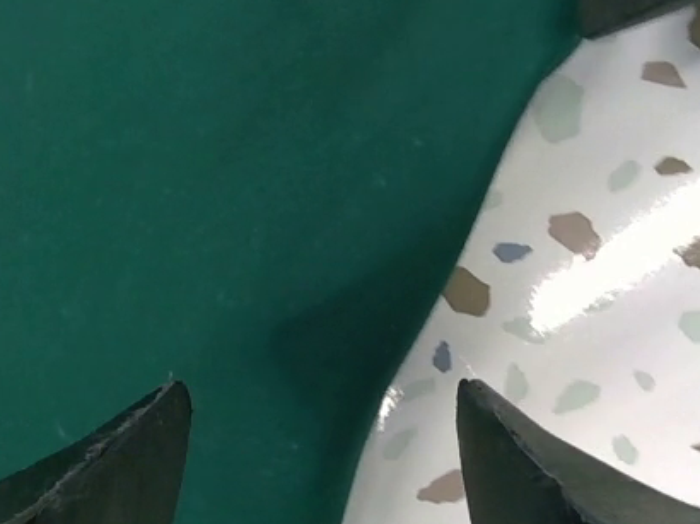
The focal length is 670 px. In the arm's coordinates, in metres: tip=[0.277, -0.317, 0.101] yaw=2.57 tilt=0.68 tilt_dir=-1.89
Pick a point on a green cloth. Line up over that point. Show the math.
Green cloth: pixel (215, 98)
Spot straight below the gripper: (382, 307)
Offset right in the image ≈ -0.055 m
Offset up in the image ≈ 0.071 m
Image right, in the arm's axes = (cos(yaw), sin(yaw)) = (cos(2.57), sin(2.57)) = (-0.841, 0.541)
Image up, in the arm's axes = (-sin(yaw), cos(yaw)) = (-0.541, -0.841)
Move = offset right * image right + offset up * image up = -0.055 * (-0.841, 0.541) + 0.071 * (-0.541, -0.841) = (0.008, -0.089) m
Goal = tip + move = (0.277, -0.317) + (0.008, -0.089) = (0.285, -0.406) m
Distance to move = sqrt(0.008^2 + (-0.089)^2) = 0.089 m
Lined up before moving (within 0.02 m)? 0.089 >= 0.02, so no
